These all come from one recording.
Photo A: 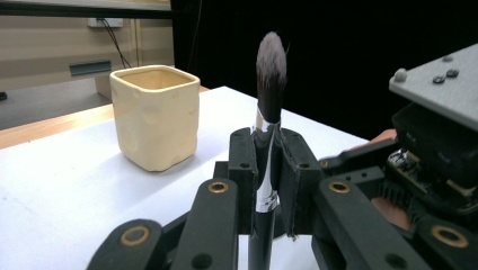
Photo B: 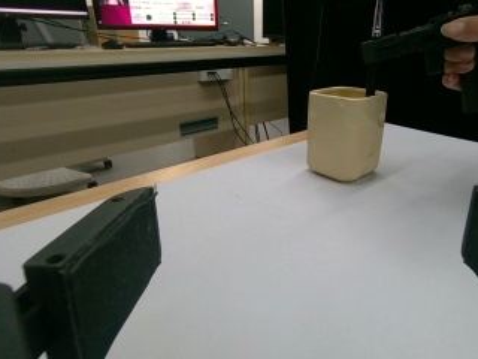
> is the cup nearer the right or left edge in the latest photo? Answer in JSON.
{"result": "right"}
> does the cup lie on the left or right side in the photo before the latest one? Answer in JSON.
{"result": "left"}
